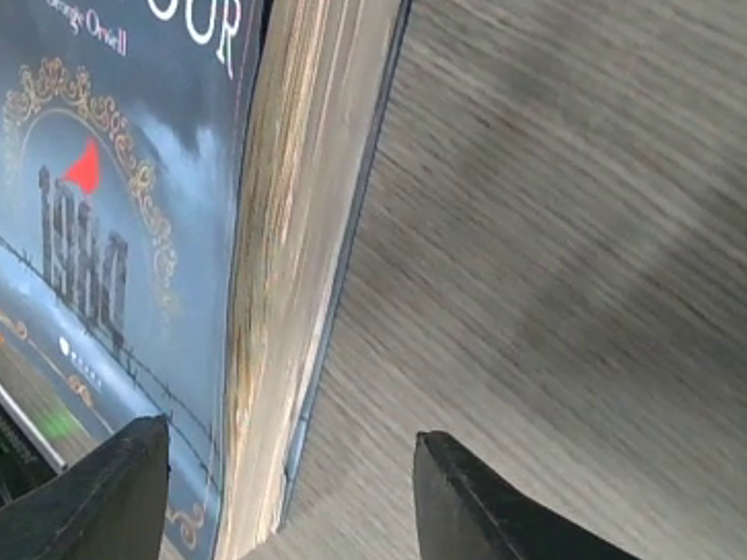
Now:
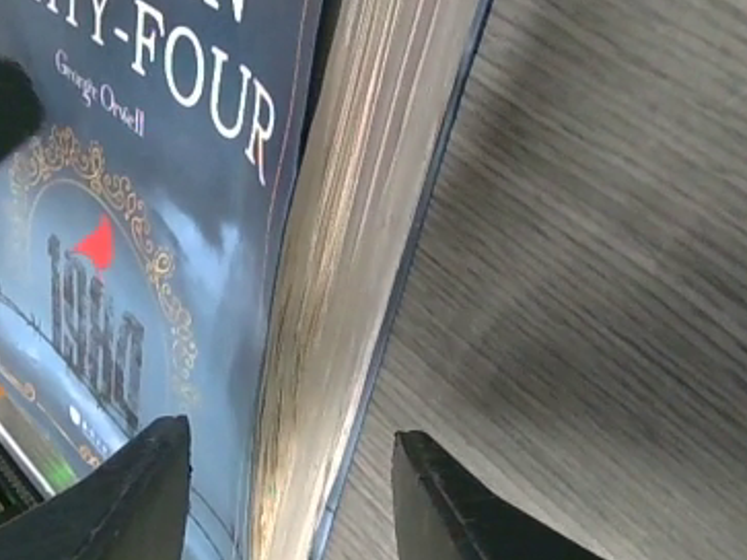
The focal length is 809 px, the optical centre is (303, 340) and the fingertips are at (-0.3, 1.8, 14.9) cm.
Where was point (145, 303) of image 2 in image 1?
[128, 219]
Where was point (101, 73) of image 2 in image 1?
out of view
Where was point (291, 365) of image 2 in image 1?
[260, 253]
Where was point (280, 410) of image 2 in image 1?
[252, 300]
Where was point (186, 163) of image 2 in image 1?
[164, 75]
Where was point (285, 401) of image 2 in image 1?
[255, 291]
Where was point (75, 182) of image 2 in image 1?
[63, 110]
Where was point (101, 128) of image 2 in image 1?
[87, 53]
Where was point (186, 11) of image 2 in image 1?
out of view
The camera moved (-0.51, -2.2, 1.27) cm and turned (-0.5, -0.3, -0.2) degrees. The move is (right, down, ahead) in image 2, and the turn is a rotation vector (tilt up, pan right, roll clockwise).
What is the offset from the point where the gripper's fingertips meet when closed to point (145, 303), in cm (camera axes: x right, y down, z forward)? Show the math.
Match in image 1: (128, 219)
Lens distortion: small
With the camera's turn undone = (128, 219) rotated by (0.5, 0.3, 0.2) degrees = (133, 211)
Disparity in y = 211 − 303 = -92 px
Pixels from centre = 211 − 340 = -129 px
Depth = (focal length × move down − pixels from centre × move ahead) / disparity = (809 × (-2.2) − (-129) × 1.27) / (-92) = (-1779.8 − (-163.83)) / (-92) = -1615.97 / (-92) = 17.6 cm
Right of the camera = (x − centre x) × depth / focal length = (145 − 303) × 17.6 / 809 = -3.4 cm
Down from the camera = (y − centre y) × depth / focal length = (303 − 340) × 17.6 / 809 = -0.8 cm
From the fingertips = (right, down, depth) − fingertips = (-3.4, -0.8, 17.6) − (-0.3, 1.8, 14.9) = (-3.1, -2.6, 2.7) cm
If I closed now, would that point be between the fingertips? no
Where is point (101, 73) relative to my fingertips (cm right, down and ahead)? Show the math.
Match in image 1: out of view, so can't triangulate
Depth ≈ 16.0 cm
Right of the camera = (x − centre x) × depth / focal length = (101 − 303) × 16.0 / 809 = -4.0 cm
Down from the camera = (y − centre y) × depth / focal length = (73 − 340) × 16.0 / 809 = -5.3 cm
From the fingertips = (right, down, depth) − fingertips = (-4.0, -5.3, 16.0) − (-0.3, 1.8, 14.9) = (-3.7, -7.1, 1.1) cm
If I closed now, would that point be between the fingertips? no
